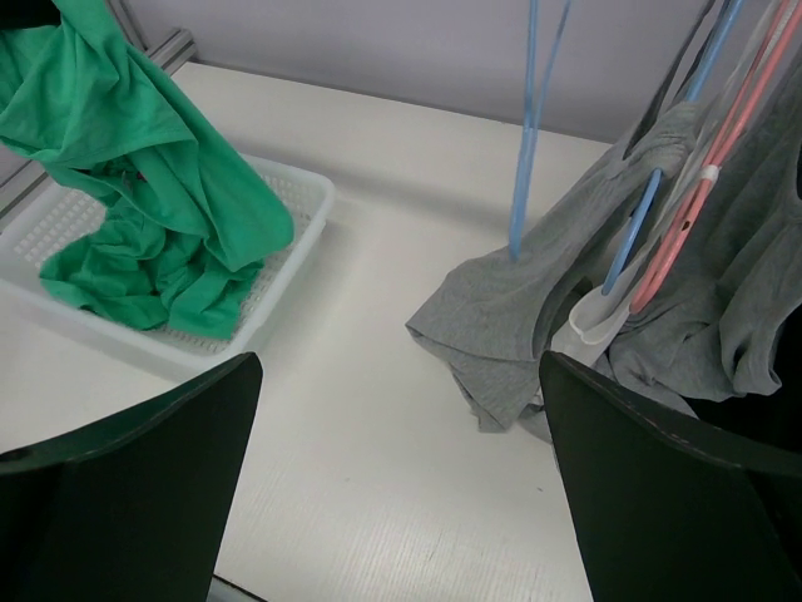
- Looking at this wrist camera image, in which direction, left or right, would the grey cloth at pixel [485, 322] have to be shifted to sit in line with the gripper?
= left
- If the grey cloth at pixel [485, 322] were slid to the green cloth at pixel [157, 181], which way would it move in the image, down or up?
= up
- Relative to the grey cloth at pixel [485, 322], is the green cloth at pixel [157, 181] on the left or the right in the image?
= left
